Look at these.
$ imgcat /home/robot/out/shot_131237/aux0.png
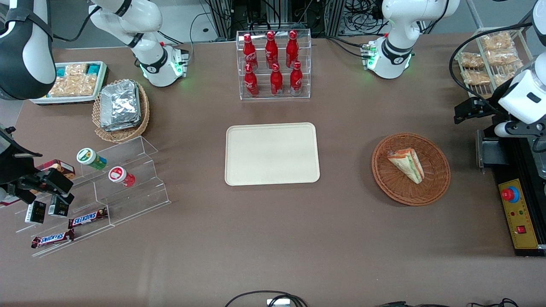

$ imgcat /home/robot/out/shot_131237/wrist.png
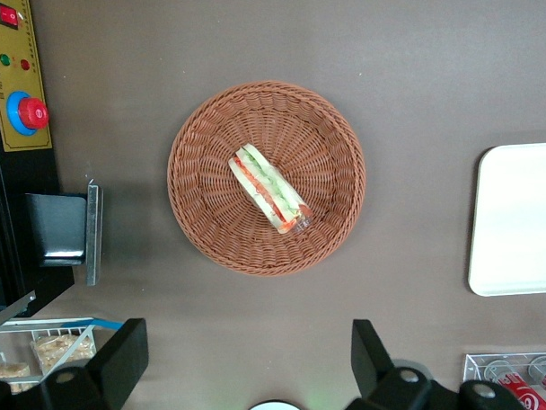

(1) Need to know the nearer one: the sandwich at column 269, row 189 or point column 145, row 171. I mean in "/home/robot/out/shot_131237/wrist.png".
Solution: The sandwich at column 269, row 189
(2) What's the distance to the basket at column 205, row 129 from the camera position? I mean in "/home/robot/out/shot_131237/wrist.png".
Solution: 521 mm
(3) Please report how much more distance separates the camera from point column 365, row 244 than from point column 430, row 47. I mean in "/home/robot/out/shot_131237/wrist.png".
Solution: 81 mm
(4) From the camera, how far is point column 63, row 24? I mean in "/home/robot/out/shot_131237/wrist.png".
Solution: 521 mm
